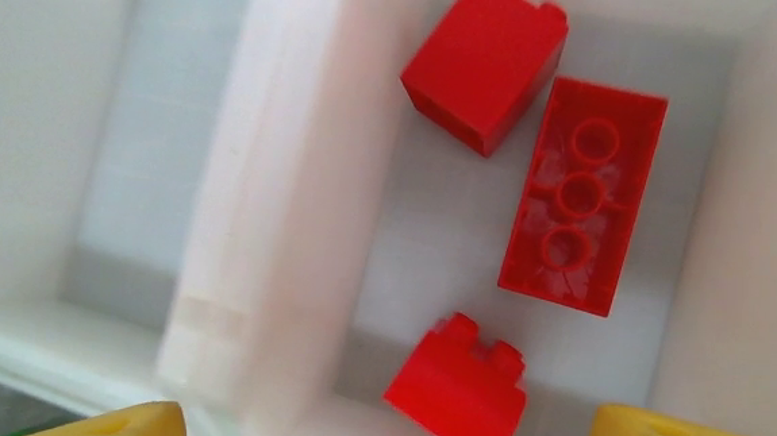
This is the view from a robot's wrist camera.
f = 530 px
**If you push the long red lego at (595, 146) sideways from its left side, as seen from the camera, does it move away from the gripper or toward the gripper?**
Away from the gripper

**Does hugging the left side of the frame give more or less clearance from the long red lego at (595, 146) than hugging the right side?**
More

